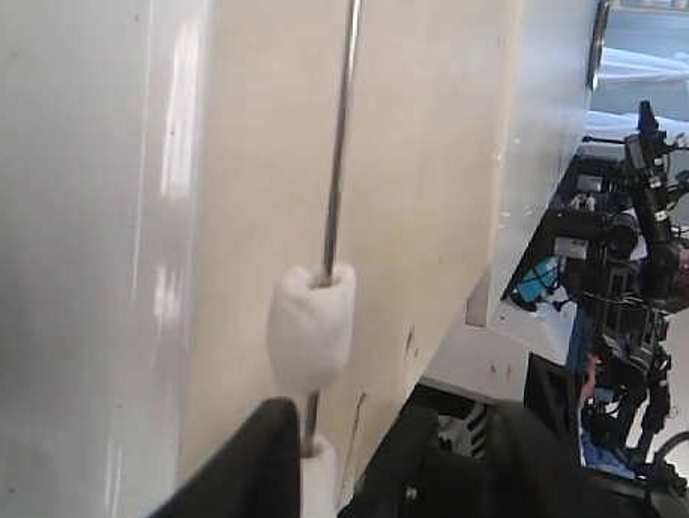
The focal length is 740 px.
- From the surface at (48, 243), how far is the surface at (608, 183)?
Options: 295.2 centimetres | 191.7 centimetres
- 191.7 centimetres
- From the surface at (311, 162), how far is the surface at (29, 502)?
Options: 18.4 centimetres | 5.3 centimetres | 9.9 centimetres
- 18.4 centimetres
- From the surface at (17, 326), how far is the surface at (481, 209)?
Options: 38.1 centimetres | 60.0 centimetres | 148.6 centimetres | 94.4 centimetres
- 60.0 centimetres
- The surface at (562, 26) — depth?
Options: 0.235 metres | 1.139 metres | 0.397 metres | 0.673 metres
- 1.139 metres
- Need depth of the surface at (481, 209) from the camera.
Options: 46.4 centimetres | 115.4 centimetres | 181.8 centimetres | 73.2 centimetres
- 73.2 centimetres
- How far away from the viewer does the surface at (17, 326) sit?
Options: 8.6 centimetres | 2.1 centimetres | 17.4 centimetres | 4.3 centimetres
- 17.4 centimetres
